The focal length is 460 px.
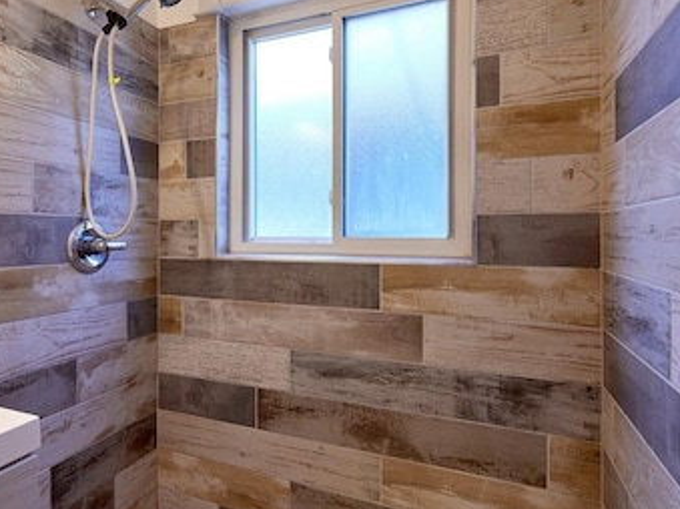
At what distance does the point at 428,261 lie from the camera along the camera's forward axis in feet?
4.89

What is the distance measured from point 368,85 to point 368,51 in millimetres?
121

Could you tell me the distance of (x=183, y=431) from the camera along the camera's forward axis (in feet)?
5.52

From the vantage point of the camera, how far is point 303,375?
156 centimetres

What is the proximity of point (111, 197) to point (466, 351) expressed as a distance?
1.25 m

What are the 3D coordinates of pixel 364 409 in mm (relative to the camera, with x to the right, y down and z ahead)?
(52, 500, 1512)

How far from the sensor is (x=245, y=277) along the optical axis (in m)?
1.61

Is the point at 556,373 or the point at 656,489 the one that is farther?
the point at 556,373

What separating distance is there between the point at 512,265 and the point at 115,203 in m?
1.28

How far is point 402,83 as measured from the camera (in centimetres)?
162

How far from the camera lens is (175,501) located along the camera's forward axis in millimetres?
1697

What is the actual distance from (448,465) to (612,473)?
1.33ft

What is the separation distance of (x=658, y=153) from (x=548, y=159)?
16.4 inches

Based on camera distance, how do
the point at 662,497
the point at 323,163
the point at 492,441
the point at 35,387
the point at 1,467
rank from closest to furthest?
the point at 1,467
the point at 662,497
the point at 35,387
the point at 492,441
the point at 323,163

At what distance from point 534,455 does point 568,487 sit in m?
0.11

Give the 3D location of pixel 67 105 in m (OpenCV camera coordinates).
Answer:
(-0.85, -0.46, 1.28)

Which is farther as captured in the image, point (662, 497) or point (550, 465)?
point (550, 465)

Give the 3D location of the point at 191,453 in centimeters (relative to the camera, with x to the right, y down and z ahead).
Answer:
(-58, 76, 167)

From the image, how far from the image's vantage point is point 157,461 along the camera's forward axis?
1.71 meters

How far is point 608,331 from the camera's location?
1.29 metres

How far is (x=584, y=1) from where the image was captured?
135 centimetres

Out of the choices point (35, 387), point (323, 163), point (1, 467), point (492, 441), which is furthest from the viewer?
point (323, 163)
